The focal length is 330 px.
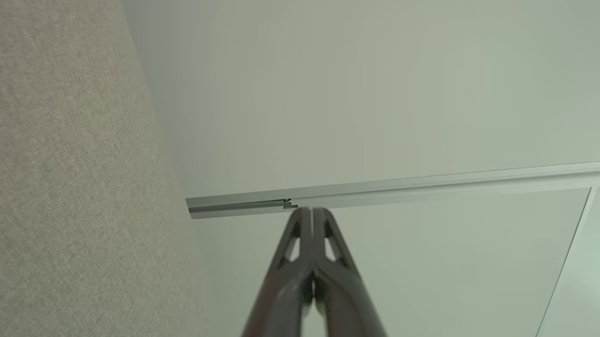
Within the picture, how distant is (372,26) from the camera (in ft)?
2.069

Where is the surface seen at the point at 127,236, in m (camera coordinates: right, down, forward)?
(-0.147, 0.059, 0.286)

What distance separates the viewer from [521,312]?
96.9 centimetres

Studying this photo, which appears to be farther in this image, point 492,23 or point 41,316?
point 492,23

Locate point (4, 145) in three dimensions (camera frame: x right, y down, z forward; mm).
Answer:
(-158, -12, 180)

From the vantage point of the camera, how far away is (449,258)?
34.17 inches

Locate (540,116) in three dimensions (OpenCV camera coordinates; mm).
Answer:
(537, -117, 705)

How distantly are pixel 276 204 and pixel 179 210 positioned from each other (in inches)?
15.65

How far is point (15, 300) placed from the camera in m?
0.170

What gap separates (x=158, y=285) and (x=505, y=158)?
769 mm

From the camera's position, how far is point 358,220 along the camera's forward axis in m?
0.816

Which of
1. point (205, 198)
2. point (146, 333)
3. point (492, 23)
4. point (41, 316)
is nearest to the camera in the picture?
point (41, 316)

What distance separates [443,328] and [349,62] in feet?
2.867

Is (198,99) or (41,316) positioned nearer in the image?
(41,316)

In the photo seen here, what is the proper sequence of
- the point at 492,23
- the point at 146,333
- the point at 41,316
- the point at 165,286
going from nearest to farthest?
the point at 41,316 → the point at 146,333 → the point at 165,286 → the point at 492,23

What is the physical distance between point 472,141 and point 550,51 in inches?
9.04

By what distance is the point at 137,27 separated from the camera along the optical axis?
616 mm

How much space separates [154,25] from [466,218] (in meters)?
0.808

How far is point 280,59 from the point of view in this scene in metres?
0.652

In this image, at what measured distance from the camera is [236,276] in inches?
35.36

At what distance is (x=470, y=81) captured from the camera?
67.5cm

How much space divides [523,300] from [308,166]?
811 mm

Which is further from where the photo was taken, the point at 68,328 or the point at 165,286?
the point at 165,286
